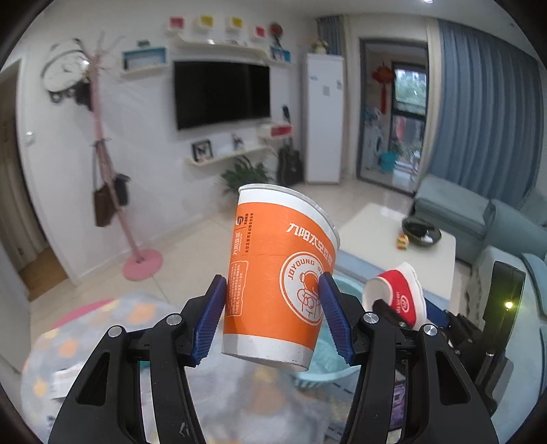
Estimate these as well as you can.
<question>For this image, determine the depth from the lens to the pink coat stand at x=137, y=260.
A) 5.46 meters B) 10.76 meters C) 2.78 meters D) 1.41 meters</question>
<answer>D)</answer>
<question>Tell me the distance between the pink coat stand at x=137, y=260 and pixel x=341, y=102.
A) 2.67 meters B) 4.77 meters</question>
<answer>A)</answer>
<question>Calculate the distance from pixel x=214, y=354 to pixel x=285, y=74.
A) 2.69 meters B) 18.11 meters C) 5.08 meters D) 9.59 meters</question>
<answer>A)</answer>
